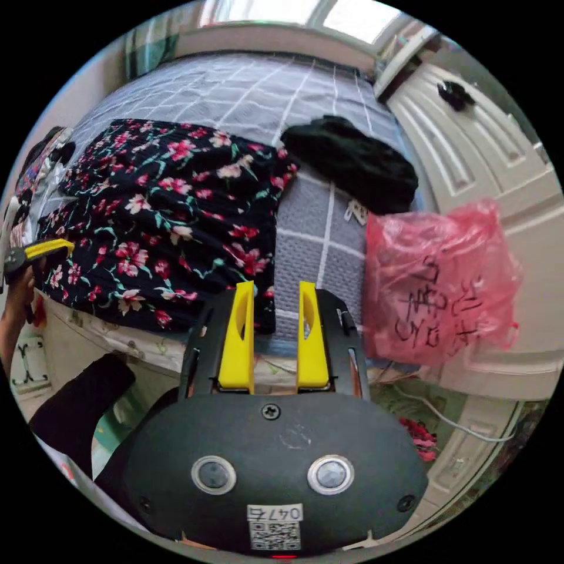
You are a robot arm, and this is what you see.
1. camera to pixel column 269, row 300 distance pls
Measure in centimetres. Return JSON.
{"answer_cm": 28.1}
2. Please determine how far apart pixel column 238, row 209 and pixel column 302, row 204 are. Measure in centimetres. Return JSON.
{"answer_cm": 13.7}
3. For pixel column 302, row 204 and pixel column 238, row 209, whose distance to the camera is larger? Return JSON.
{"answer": "pixel column 302, row 204"}
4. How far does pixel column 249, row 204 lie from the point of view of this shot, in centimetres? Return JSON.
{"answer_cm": 29.1}
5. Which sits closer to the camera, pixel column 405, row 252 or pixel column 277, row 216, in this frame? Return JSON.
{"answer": "pixel column 405, row 252"}
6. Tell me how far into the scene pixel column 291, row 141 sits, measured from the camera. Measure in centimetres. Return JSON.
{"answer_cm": 30.5}
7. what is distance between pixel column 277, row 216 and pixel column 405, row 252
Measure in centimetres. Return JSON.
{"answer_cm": 25.6}
